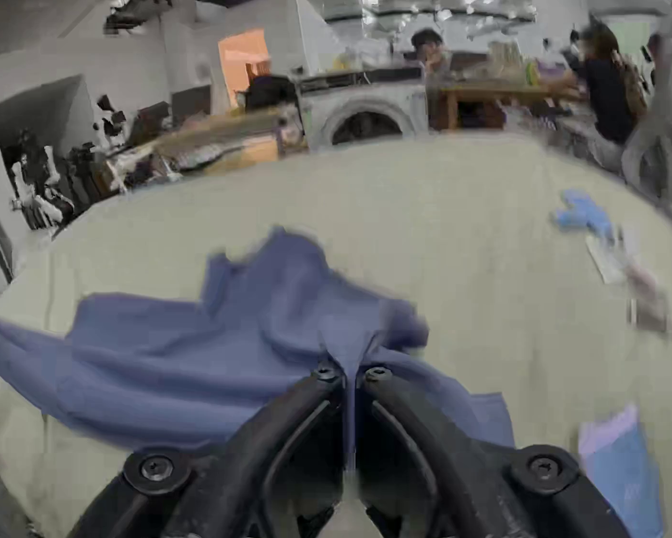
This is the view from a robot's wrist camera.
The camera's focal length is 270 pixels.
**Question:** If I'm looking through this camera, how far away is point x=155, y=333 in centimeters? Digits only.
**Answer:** 27.0

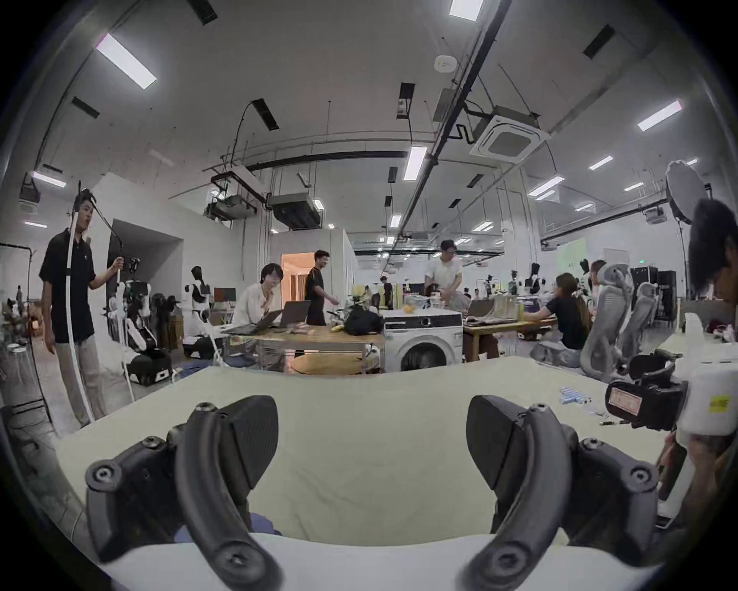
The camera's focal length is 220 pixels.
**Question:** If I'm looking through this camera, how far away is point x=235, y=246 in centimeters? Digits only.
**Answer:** 545.9

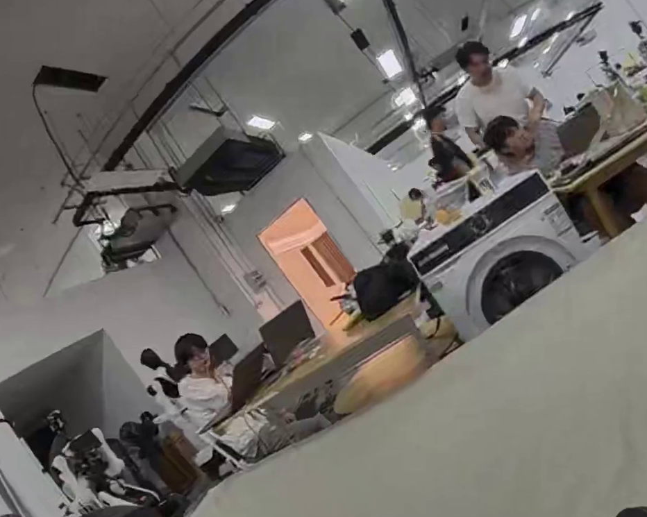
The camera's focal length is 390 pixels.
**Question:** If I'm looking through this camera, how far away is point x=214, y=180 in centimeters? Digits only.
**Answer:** 578.9

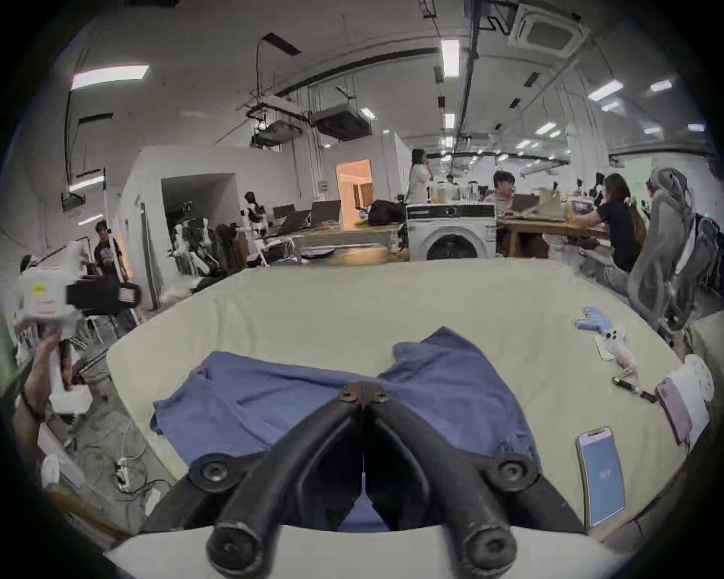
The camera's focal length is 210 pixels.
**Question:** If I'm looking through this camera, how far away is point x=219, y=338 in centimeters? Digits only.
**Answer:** 53.4

